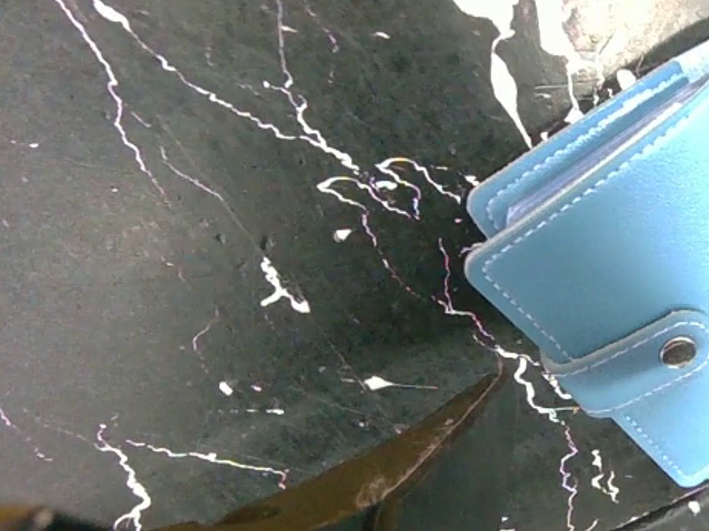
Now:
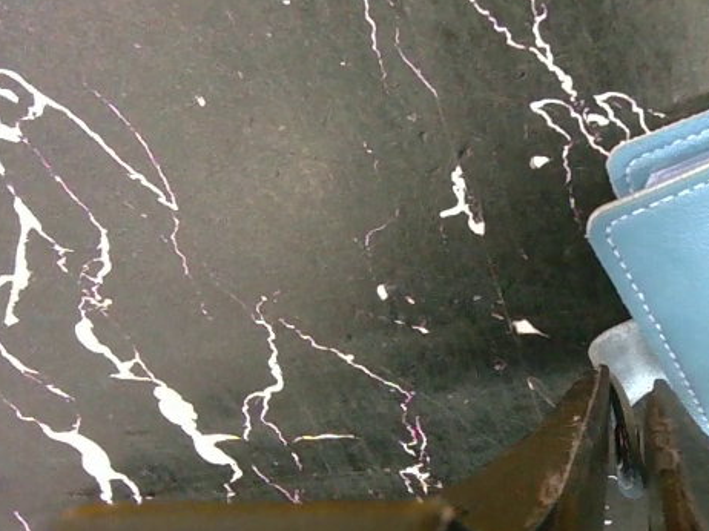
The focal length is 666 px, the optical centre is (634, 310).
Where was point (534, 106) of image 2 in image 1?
[322, 187]
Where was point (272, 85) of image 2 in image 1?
[45, 226]
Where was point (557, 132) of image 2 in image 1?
[351, 205]
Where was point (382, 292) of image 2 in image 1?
[226, 388]
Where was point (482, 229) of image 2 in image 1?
[307, 307]
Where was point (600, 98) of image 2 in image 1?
[383, 166]
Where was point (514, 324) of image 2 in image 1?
[366, 383]
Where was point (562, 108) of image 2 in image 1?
[349, 182]
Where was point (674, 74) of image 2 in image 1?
[444, 130]
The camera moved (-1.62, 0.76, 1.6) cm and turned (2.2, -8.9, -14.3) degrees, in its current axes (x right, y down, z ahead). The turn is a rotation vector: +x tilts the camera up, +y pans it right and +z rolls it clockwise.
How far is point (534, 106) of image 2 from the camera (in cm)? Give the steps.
In image 1: (322, 187)
Lens distortion: small
Without the rotation = (322, 187) rotated by (-2.2, 8.9, 14.3) degrees = (475, 163)
Parallax in x = 475 − 534 = -59 px
Pixels from centre = 475 − 634 = -159 px
Depth = (focal length × move right − pixels from centre × move ahead) / parallax = (666 × (-1.62) − (-159) × 1.6) / (-59) = (-1078.92 − (-254.4)) / (-59) = -824.52 / (-59) = 14.0 cm
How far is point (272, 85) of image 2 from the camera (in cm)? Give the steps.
In image 1: (45, 226)
Lens distortion: too large to triangulate
Depth by eye ≈ 13.0 cm
